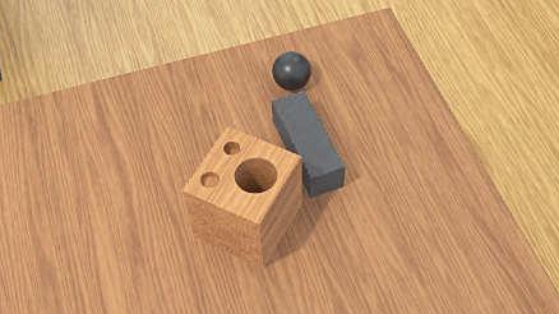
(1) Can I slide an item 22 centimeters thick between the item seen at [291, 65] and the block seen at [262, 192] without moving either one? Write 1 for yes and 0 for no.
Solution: 0
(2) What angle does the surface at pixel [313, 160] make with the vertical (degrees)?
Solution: 90 degrees
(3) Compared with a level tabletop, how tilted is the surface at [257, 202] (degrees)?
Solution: 0 degrees
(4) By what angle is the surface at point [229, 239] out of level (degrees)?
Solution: 90 degrees
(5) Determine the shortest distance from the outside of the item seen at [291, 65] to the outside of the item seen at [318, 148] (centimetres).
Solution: 2 centimeters
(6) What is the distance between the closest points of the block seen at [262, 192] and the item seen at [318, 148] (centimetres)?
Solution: 1 centimeter
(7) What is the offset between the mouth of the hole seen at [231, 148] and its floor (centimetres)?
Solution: 1 centimeter
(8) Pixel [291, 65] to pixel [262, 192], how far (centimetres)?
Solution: 14 centimeters
